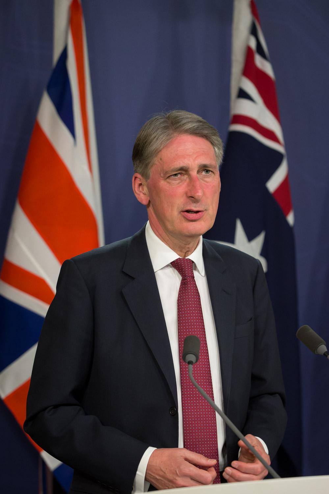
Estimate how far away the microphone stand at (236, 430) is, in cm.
408.2
